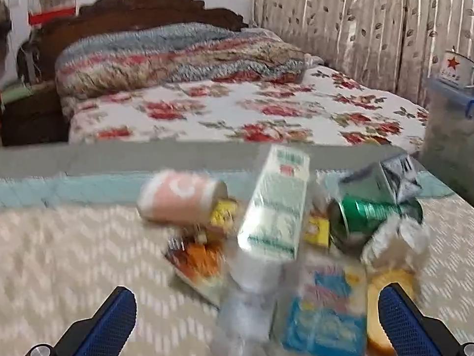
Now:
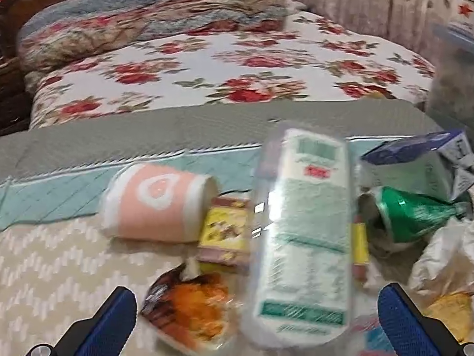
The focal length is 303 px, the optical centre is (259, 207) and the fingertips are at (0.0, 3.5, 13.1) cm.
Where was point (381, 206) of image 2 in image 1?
[341, 207]
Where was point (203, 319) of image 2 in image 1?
[206, 265]
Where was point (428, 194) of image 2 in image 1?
[380, 199]
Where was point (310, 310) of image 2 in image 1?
[271, 241]
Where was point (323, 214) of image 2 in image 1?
[288, 193]
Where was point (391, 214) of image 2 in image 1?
[347, 211]
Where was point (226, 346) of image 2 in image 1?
[218, 285]
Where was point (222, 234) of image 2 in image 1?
[226, 217]
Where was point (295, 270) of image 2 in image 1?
[265, 219]
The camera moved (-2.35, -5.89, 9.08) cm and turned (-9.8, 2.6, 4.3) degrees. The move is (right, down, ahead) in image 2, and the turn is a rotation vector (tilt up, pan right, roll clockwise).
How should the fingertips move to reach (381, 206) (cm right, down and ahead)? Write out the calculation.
Same point in image 1: (341, 207)
Lens distortion: small
Corrected for the turn = (341, 207) rotated by (9.8, -2.6, -4.3) degrees = (325, 149)
Disparity in y = 149 - 206 = -57 px
Pixels from centre = 149 - 207 = -58 px
Depth = (focal length · move down - pixels from centre · move ahead) / disparity = (303 · (-5.89) - (-58) · 9.08) / (-57) = (-1784.67 - (-526.64)) / (-57) = -1258.03 / (-57) = 22.1 cm
Right of the camera ≈ 9.4 cm
Down from the camera ≈ -0.1 cm
Offset = (right, down, depth) - fingertips = (9.4, -0.1, 22.1) - (0.0, 3.5, 13.1) = (9.4, -3.6, 9.0) cm
Between the fingers? no
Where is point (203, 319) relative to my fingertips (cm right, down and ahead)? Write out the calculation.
Same point in image 1: (206, 265)
Lens distortion: small
Corrected for the turn = (206, 265) rotated by (9.8, -2.6, -4.3) degrees = (195, 217)
Disparity in y = 217 - 319 = -102 px
Pixels from centre = 217 - 207 = 10 px
Depth = (focal length · move down - pixels from centre · move ahead) / disparity = (303 · (-5.89) - 10 · 9.08) / (-102) = (-1784.67 - 90.8) / (-102) = -1875.47 / (-102) = 18.4 cm
Right of the camera ≈ -3.6 cm
Down from the camera ≈ 7.2 cm
Offset = (right, down, depth) - fingertips = (-3.6, 7.2, 18.4) - (0.0, 3.5, 13.1) = (-3.6, 3.7, 5.3) cm
Between the fingers? no
